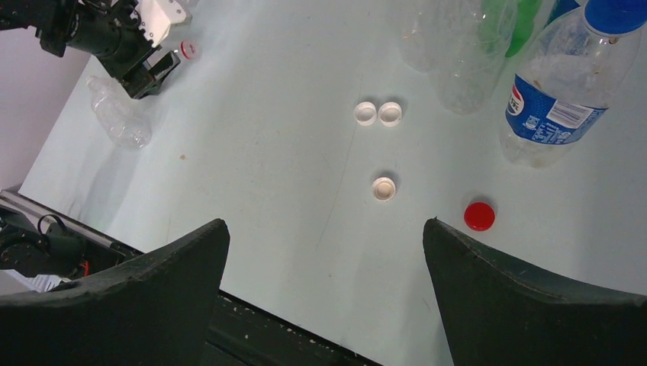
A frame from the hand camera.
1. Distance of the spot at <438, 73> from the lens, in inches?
17.4
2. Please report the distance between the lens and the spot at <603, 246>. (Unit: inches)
12.9
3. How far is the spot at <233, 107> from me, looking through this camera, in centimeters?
54.6
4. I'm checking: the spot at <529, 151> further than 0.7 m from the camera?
no
